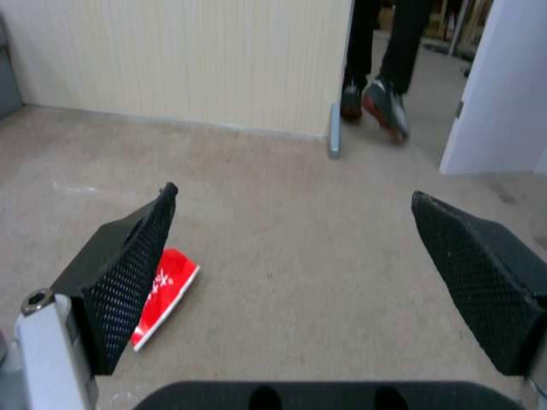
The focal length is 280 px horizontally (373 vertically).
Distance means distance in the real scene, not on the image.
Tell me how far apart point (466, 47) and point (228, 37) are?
3.17 meters

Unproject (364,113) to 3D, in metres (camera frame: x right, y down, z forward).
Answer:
(0.432, -0.338, 1.368)

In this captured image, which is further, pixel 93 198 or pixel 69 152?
pixel 69 152

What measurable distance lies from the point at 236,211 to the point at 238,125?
44.4 cm

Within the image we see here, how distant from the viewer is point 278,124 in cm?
110.7

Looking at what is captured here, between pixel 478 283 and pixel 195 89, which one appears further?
pixel 195 89

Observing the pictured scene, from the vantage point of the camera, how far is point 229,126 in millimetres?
1117

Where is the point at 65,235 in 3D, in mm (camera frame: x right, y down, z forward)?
(-483, 51, 639)

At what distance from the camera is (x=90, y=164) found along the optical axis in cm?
85.8

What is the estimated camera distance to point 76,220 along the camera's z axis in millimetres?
676

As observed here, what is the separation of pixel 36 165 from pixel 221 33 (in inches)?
25.78

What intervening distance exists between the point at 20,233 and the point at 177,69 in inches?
24.63

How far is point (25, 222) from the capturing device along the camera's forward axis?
0.66m

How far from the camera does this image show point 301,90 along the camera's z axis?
105.4 cm

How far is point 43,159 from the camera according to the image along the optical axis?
0.86 meters

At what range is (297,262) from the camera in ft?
2.09

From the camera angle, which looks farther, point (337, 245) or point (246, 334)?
point (337, 245)
